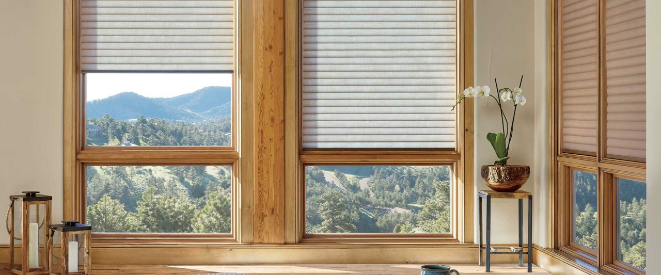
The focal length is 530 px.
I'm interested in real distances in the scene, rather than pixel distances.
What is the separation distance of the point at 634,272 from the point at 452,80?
1682 millimetres

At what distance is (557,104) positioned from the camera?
3480mm

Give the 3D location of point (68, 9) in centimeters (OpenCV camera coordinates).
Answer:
(-182, -89, 366)

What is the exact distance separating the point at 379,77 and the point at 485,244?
1389 millimetres

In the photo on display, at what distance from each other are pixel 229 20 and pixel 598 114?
8.07 ft

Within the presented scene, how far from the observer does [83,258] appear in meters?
3.05

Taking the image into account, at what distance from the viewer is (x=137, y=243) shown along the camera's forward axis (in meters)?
3.71

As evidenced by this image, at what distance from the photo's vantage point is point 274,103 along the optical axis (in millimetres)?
3666

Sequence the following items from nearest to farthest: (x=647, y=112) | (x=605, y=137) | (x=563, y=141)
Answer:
(x=647, y=112)
(x=605, y=137)
(x=563, y=141)

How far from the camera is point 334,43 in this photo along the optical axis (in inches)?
148

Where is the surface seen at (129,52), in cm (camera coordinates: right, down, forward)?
(-142, -60, 372)

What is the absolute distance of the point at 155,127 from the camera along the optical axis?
3803mm

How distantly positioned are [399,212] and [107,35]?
96.0 inches

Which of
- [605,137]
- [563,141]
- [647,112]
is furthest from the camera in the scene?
[563,141]

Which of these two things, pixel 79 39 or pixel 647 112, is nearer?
pixel 647 112

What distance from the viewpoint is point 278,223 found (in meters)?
3.71

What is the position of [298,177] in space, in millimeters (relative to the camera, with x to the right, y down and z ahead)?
(-228, 281, 3721)

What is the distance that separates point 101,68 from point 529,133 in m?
3.05

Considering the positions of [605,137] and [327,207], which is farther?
[327,207]

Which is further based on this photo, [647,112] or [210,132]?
[210,132]

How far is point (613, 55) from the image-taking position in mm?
2848

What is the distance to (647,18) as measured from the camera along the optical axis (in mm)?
2256

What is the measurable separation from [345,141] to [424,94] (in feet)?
2.17
